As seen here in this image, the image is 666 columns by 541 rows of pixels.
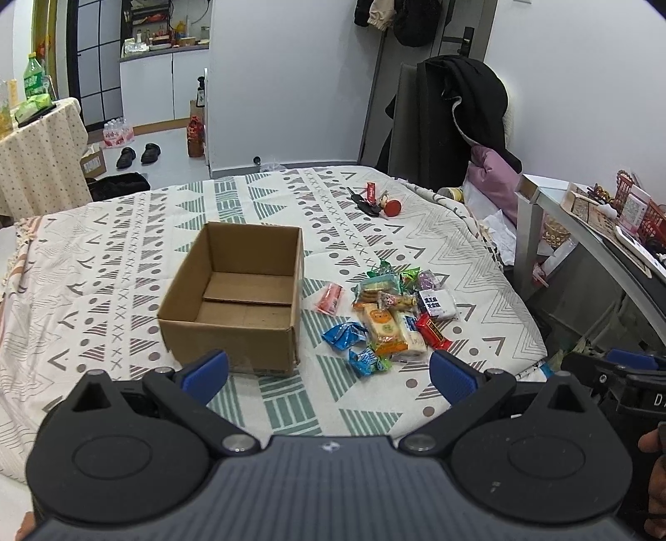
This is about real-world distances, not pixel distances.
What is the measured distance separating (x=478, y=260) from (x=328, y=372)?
38.7cm

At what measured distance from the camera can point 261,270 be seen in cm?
50.3

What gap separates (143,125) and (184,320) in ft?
9.022

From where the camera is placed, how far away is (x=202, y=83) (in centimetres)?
148.6

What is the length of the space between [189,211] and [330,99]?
131.7 cm

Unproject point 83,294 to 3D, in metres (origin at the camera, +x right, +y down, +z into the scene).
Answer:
(-0.438, 0.030, 0.425)

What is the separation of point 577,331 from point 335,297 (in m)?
0.869

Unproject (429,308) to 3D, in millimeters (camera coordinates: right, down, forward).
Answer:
(154, 49, 461)

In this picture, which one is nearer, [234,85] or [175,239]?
[175,239]

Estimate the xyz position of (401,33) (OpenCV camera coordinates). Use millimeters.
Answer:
(328, -1115, 1063)

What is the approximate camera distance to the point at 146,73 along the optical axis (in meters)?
1.868

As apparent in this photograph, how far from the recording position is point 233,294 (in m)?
0.468

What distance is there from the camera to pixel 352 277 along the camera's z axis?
21.34 inches

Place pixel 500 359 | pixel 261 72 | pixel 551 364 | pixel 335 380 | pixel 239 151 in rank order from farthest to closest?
pixel 239 151 > pixel 261 72 > pixel 551 364 > pixel 500 359 > pixel 335 380

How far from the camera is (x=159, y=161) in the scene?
1.823 m

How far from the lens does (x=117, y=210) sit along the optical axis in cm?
62.8

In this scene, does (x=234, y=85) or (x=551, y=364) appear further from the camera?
(x=234, y=85)

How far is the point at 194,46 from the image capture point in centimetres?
188.2

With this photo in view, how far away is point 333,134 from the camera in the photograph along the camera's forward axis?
174.2 cm

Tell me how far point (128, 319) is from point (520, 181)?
0.686 meters

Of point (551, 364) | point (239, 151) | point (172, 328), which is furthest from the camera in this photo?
point (239, 151)

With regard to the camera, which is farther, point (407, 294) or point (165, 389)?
point (407, 294)

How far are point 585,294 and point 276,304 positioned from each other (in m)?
0.930
